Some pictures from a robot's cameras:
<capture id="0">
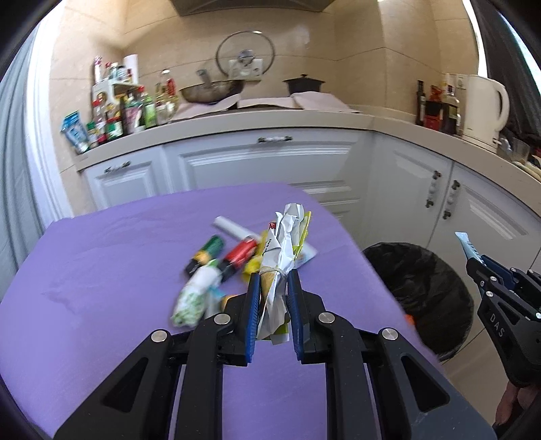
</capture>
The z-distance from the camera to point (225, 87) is 697 mm.
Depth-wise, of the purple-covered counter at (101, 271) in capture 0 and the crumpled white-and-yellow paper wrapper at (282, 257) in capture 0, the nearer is the crumpled white-and-yellow paper wrapper.
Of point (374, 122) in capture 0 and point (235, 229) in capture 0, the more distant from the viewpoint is point (374, 122) in capture 0.
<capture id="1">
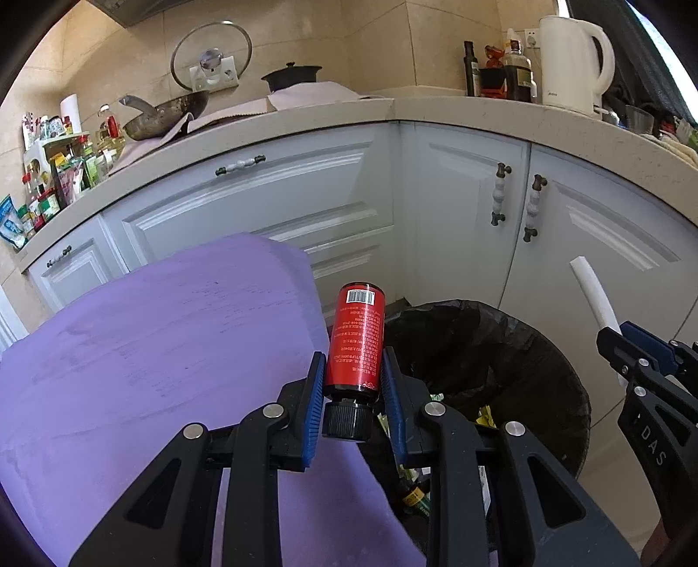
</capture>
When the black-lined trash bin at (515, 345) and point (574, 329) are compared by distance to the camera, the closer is the black-lined trash bin at (515, 345).
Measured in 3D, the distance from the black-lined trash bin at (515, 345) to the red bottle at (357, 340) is 244 mm.
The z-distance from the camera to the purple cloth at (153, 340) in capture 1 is 208 mm.
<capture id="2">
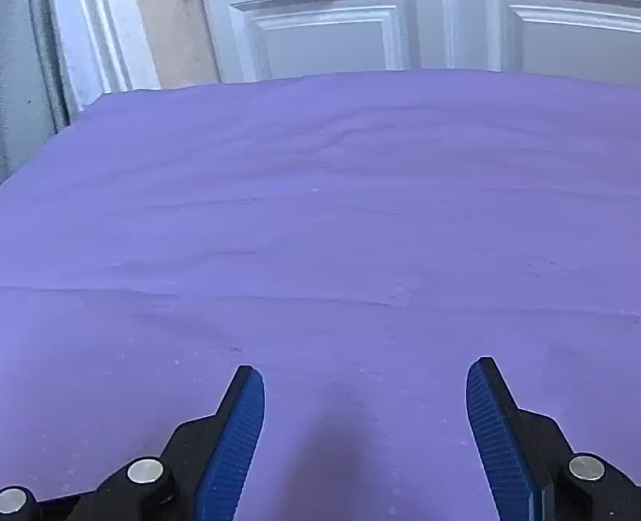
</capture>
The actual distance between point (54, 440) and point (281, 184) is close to 200 mm.
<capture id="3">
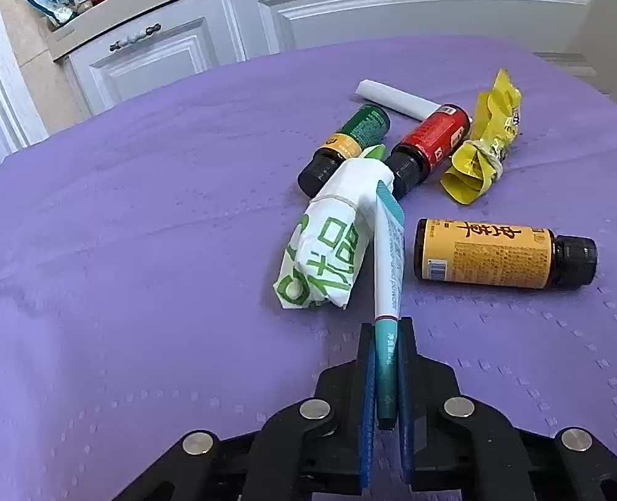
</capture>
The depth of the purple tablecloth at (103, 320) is 174 mm.
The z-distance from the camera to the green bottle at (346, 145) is 194 mm.
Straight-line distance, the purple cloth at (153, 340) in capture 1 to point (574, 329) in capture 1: 586 mm.
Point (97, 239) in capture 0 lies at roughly 312 mm from the camera.
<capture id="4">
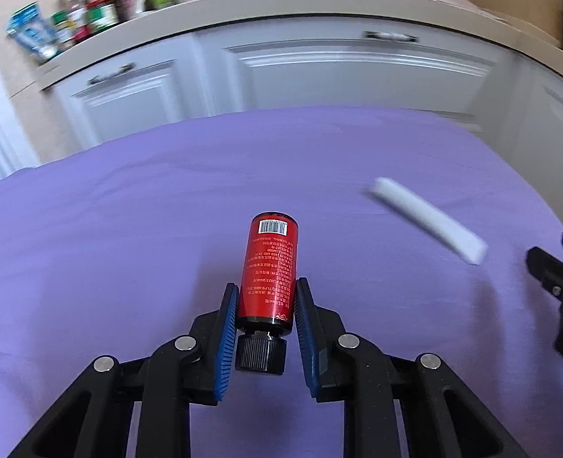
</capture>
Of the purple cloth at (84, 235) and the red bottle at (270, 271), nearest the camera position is the red bottle.
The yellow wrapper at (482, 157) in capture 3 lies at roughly 171 mm from the camera.
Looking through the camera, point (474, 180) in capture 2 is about 275 mm away.
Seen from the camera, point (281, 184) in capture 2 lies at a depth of 302 mm.
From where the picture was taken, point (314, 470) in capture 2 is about 154 mm away.
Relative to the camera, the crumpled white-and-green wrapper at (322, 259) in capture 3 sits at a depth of 131 mm.
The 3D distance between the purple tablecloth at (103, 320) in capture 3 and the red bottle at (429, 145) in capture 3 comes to 191 mm.
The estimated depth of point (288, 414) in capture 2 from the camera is 173 mm.
